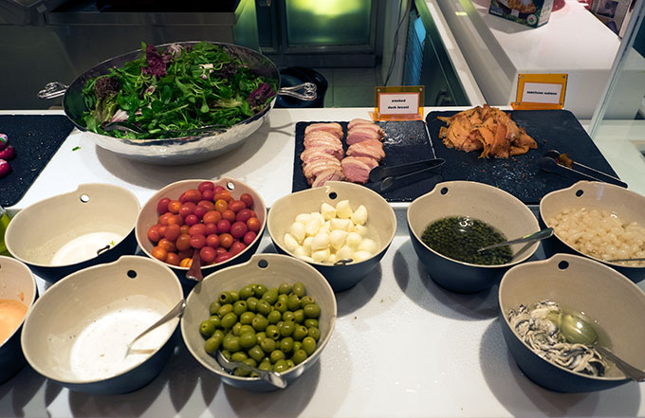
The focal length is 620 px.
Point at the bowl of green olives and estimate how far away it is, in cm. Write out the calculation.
Position in the image: (260, 318)
Edges: (184, 337), (334, 301)
Size in the image = √((334 − 184)² + (337 − 301)²) = 154 px
True size ≈ 19.7 cm
Depth = focal length × true size / size in the image = 620 × 19.7 / 154 = 79.3 cm
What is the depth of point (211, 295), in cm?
81.4
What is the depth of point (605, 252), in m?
0.880
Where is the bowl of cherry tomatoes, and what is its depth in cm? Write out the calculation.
Position in the image: (201, 225)
Edges: (136, 235), (266, 214)
Size in the image = √((266 − 136)² + (235 − 214)²) = 132 px
True size ≈ 19.0 cm
Depth = focal length × true size / size in the image = 620 × 19.0 / 132 = 89.2 cm
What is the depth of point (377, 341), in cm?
85.5
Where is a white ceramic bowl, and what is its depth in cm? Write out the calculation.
Position in the image: (103, 326)
Edges: (31, 364), (179, 286)
Size in the image = √((179 − 31)² + (364 − 286)²) = 167 px
True size ≈ 22.0 cm
Depth = focal length × true size / size in the image = 620 × 22.0 / 167 = 81.7 cm
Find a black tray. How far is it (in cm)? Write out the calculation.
Position in the image: (526, 163)
Edges: (437, 157), (598, 150)
Size in the image = √((598 − 437)² + (157 − 150)²) = 161 px
True size ≈ 28.8 cm
Depth = focal length × true size / size in the image = 620 × 28.8 / 161 = 110.9 cm
